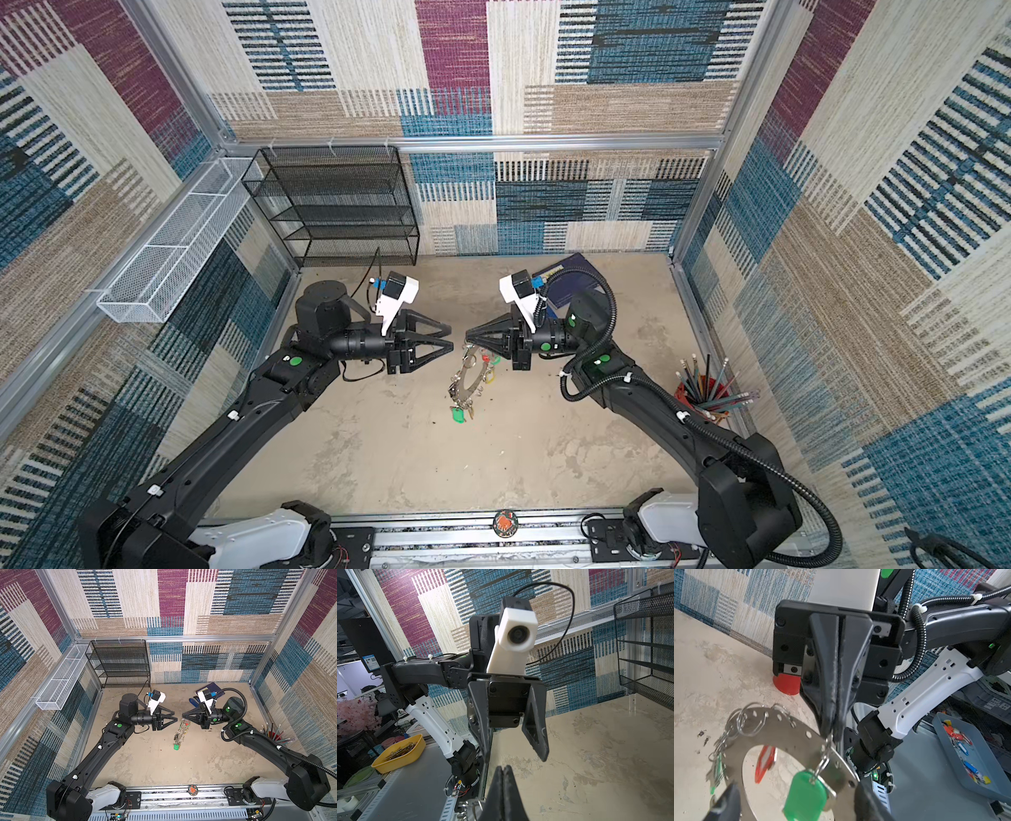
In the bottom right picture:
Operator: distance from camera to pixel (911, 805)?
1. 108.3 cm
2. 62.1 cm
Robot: 2. 62.1 cm
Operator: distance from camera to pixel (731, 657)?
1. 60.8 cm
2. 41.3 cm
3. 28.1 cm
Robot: 1. 60.8 cm
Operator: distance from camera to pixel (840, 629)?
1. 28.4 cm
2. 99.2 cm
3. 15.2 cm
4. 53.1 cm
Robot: 3. 15.2 cm
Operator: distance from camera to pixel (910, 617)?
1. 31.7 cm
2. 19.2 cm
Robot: 1. 31.7 cm
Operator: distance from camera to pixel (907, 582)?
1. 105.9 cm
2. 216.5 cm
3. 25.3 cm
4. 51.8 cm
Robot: 3. 25.3 cm
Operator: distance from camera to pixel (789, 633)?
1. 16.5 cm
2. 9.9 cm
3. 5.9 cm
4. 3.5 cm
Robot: 1. 16.5 cm
